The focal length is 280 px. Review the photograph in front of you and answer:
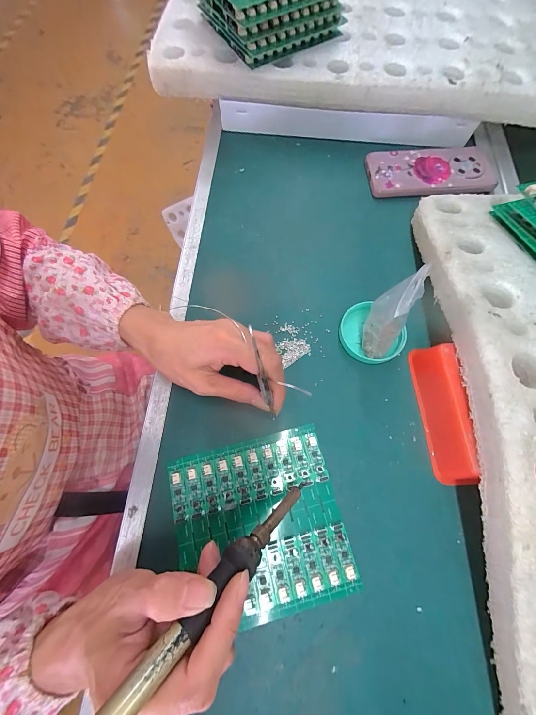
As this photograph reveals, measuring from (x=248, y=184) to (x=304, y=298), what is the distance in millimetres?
191

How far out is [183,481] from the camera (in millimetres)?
248

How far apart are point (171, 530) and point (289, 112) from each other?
500mm

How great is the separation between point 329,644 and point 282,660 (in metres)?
0.04

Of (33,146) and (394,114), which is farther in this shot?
(33,146)

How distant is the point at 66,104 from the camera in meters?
1.57

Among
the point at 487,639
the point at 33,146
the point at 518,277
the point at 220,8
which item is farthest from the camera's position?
the point at 33,146

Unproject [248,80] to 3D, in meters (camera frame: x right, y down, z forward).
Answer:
(-0.024, -0.340, 0.343)

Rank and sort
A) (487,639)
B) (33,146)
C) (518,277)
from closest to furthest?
(487,639) → (518,277) → (33,146)

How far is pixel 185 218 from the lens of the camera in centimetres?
95.3

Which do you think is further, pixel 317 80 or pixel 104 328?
pixel 317 80

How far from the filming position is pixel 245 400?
9.36 inches

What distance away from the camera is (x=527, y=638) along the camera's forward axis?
17.7cm

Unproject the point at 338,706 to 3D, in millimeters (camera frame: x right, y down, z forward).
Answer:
(50, 250, 199)

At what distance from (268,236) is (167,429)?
25.7 centimetres

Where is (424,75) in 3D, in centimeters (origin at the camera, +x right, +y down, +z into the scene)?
(18.9, -33.9, 33.6)

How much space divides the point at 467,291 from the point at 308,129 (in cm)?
31.9

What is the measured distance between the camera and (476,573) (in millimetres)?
225

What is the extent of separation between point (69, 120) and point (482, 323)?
7.276 feet

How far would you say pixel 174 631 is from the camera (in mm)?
139

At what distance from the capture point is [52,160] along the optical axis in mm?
1443

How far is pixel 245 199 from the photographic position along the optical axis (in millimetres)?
368
